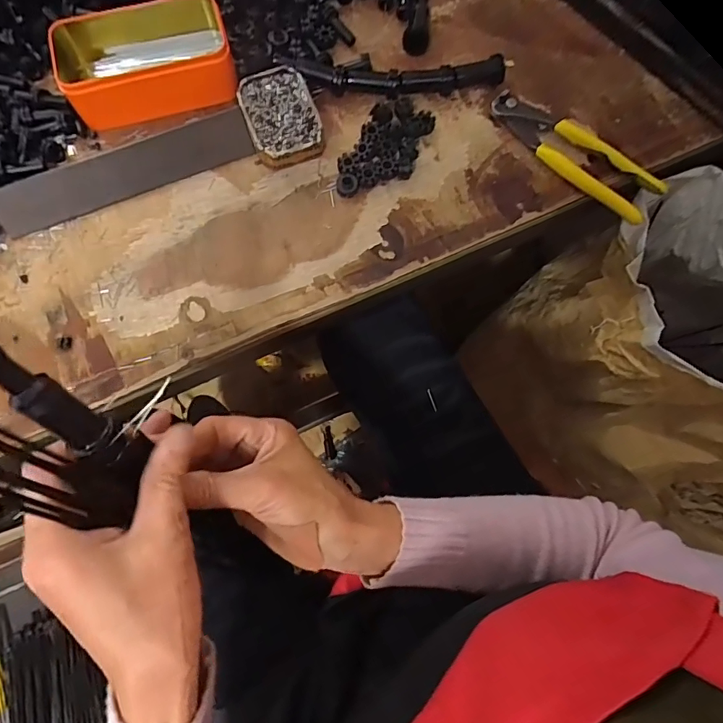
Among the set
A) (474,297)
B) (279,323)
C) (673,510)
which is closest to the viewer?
(279,323)

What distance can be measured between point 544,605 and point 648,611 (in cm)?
5.2

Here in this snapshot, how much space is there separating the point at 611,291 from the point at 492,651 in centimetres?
36.7

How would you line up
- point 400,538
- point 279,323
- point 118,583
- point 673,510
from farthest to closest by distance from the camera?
point 673,510
point 279,323
point 400,538
point 118,583

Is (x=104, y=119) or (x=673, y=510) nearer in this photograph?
(x=104, y=119)

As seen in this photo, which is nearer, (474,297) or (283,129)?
(283,129)

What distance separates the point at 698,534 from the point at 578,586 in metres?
0.37

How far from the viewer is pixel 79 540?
0.22 metres

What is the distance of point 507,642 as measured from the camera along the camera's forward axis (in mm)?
239

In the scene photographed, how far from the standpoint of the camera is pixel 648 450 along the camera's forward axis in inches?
19.40

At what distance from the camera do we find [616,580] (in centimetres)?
24.8

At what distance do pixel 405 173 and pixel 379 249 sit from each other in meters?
0.07

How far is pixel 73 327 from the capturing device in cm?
38.1

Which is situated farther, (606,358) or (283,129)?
(606,358)

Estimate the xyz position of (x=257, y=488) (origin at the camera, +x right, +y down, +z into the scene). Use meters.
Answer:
(-0.059, 0.072, 0.270)

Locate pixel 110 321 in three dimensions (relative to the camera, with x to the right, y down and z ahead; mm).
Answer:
(-202, -32, 383)

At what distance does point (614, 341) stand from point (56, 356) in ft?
1.58

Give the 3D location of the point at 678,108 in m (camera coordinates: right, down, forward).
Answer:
(0.288, -0.231, 0.432)

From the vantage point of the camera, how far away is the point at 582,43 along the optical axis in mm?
450

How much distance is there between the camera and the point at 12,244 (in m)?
0.40

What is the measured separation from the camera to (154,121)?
0.43 m

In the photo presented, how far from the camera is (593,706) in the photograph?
190 mm

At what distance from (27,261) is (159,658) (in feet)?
1.11
